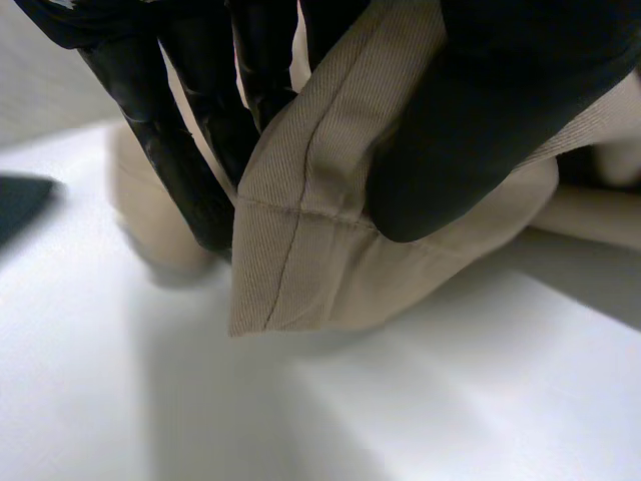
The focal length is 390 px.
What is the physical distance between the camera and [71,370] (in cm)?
16.5

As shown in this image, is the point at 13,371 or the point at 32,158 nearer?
the point at 13,371

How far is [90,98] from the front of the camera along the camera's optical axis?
1.790 ft

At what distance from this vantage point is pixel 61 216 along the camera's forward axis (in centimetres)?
28.5

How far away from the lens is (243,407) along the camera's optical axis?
14.9 centimetres

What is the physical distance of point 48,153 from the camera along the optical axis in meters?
0.462

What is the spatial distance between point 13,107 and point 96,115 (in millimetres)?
94

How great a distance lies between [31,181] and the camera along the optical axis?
0.298 m

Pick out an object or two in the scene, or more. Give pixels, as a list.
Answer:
- tan cloth (299,251)

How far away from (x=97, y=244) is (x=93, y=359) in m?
0.096

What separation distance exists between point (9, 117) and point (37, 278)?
41.7cm

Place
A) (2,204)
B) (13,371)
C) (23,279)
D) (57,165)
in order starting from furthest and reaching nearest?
(57,165), (2,204), (23,279), (13,371)

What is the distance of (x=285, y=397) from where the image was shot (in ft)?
0.496

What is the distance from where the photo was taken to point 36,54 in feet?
1.625

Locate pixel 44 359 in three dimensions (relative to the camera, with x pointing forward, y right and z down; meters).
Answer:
(0.168, -0.120, 0.050)

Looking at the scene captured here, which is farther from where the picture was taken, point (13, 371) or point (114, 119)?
point (114, 119)

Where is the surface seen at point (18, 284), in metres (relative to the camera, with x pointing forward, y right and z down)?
(0.218, -0.170, 0.023)
